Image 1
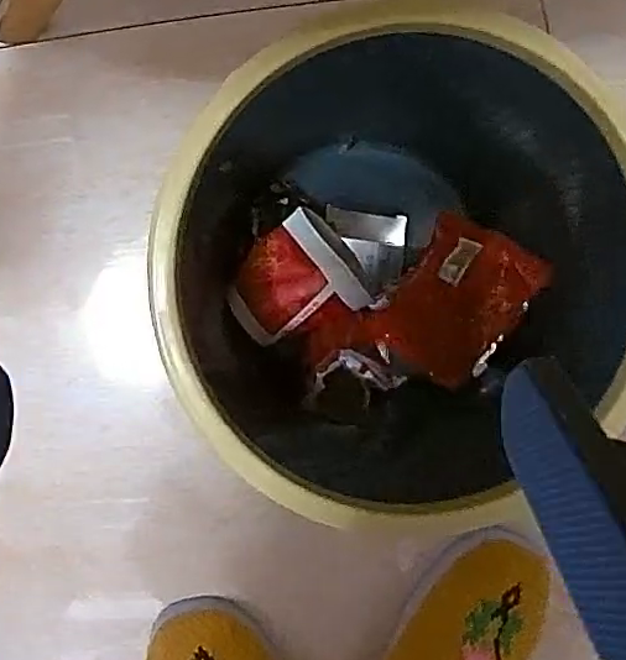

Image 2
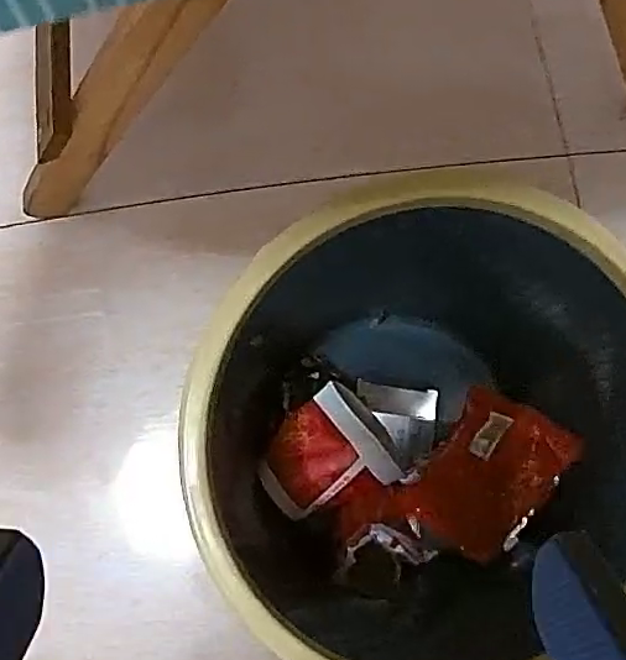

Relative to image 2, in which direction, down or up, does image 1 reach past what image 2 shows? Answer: down
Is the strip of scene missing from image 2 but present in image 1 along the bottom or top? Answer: bottom
